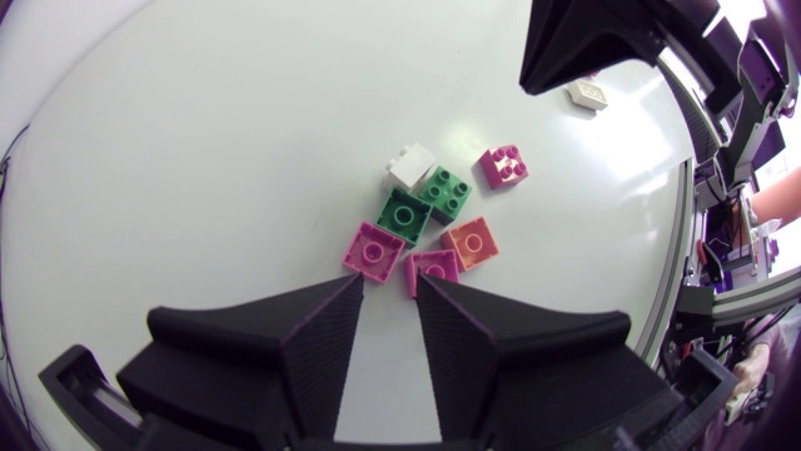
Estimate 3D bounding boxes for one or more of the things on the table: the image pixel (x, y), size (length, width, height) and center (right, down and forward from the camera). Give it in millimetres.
- pink toy brick: [373, 252]; [32, 32, 22]; [-19, 20, 192] mm
- white toy brick: [407, 172]; [34, 25, 31]; [5, -37, 207] mm
- pink toy brick: [472, 242]; [34, 31, 23]; [49, 16, 207] mm
- green toy brick: [403, 214]; [32, 30, 21]; [1, -5, 203] mm
- green toy brick: [447, 194]; [33, 32, 23]; [31, -21, 213] mm
- pink toy brick: [505, 165]; [33, 33, 23]; [90, -48, 232] mm

